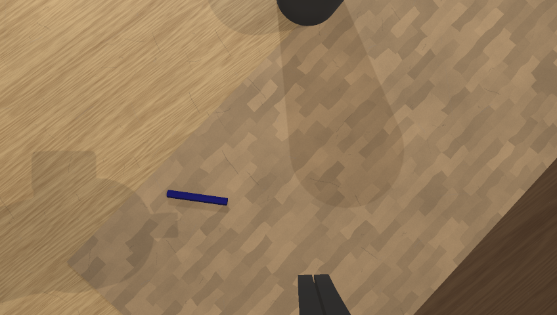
Now find how far the surface at (27, 209) is from the surface at (383, 202). (in centimetres) Use a full sentence. Going straight from the surface at (383, 202) to the surface at (27, 209) covers 32.3 centimeters.
How far are the surface at (199, 23) and the surface at (428, 300) from each other (centimetres)? Use a full sentence. Measured in 3D, the distance from the surface at (199, 23) to the surface at (428, 300) is 115.7 centimeters.
Please tell me the depth of the surface at (291, 169) as seen from the camera. (in centimetres) Use a full sentence. The distance from the camera to the surface at (291, 169) comes out to 32.0 centimeters.
